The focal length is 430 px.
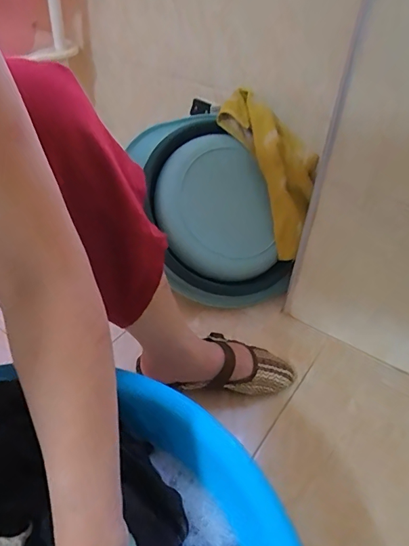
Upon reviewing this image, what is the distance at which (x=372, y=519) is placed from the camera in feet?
1.803

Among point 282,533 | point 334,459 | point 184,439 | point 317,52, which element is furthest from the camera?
point 317,52

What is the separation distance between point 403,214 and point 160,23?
2.200ft

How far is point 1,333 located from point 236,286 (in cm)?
42.8

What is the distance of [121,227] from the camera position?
0.416 m

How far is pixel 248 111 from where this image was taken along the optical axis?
82.0 centimetres

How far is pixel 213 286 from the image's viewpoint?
0.797 m

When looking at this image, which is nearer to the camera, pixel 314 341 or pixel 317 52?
pixel 317 52

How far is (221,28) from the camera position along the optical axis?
861 mm

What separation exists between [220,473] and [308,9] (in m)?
0.708

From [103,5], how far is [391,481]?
1088mm

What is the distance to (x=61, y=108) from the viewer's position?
1.184 ft

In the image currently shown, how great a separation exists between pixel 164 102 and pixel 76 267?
2.683ft

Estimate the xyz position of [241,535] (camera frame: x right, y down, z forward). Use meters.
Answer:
(0.035, 0.250, 0.411)

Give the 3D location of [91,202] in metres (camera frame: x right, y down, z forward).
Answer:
(-0.103, -0.064, 0.392)

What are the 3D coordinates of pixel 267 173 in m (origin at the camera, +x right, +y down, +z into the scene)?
(0.120, -0.189, 0.819)

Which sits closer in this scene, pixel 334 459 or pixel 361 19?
pixel 361 19

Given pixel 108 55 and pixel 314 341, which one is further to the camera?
pixel 108 55

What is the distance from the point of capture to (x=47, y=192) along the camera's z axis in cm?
27.5

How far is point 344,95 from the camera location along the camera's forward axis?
0.595 meters

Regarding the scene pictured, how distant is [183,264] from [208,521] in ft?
1.410

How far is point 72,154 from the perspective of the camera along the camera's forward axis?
0.365 m

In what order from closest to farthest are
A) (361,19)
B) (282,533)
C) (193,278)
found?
(282,533) → (361,19) → (193,278)
